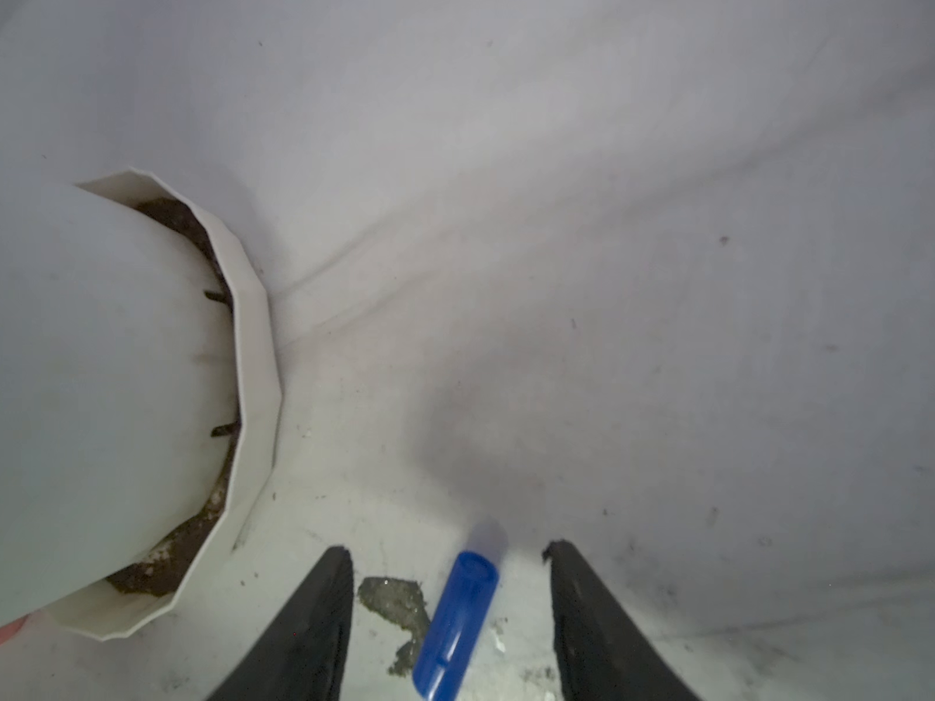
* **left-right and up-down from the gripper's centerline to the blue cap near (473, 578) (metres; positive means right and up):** (0.007, -0.013)
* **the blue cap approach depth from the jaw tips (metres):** 0.006
